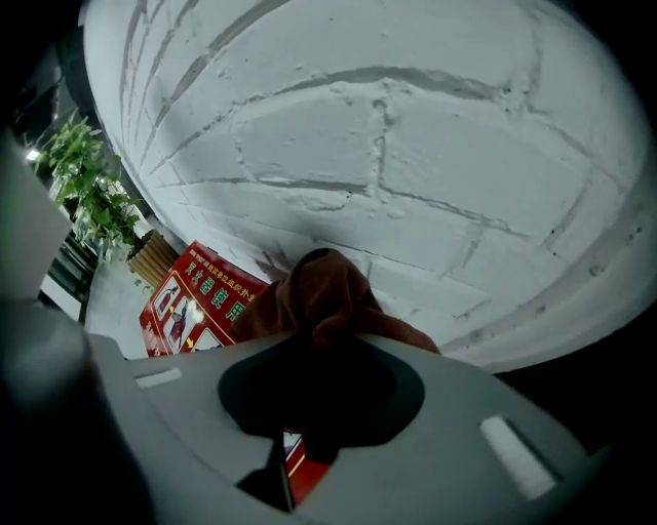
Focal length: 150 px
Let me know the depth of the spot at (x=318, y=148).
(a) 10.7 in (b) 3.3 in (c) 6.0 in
(b)

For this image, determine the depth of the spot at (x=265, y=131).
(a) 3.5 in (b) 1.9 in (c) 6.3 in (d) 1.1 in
(a)

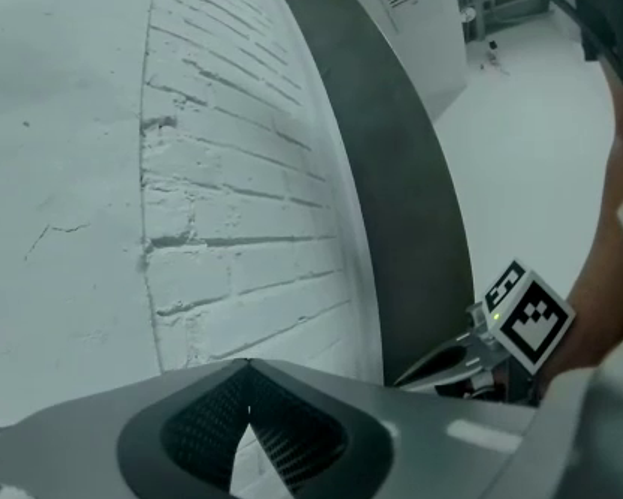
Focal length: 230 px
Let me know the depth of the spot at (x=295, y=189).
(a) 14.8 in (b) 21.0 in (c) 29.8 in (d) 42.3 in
(a)

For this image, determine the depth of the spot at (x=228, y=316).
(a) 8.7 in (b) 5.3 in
(a)

